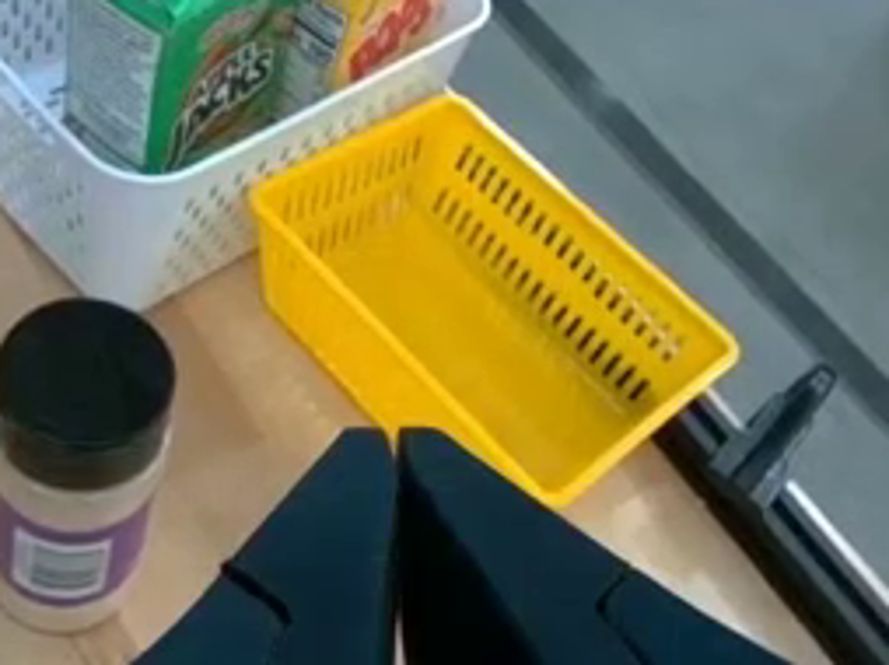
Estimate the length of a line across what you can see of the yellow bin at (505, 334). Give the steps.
True span ≈ 16.3 cm
Opposite edges: (308, 158), (629, 446)
Span in pixels = √((629 - 308)² + (446 - 158)²) = 431 px
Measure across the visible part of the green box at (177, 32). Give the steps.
True span ≈ 7.4 cm
Opposite edges: (72, 27), (286, 38)
Span in pixels = √((286 - 72)² + (38 - 27)²) = 214 px
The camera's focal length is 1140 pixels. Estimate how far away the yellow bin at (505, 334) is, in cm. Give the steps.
Distance = focal length × true span / span in pixels = 1140 × 16.3 / 431 = 43.1 cm
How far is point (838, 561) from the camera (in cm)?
40.7
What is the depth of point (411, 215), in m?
0.481
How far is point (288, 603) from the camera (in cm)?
7.0
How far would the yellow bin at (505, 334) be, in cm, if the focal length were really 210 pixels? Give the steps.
Distance = focal length × true span / span in pixels = 210 × 16.3 / 431 = 7.9 cm
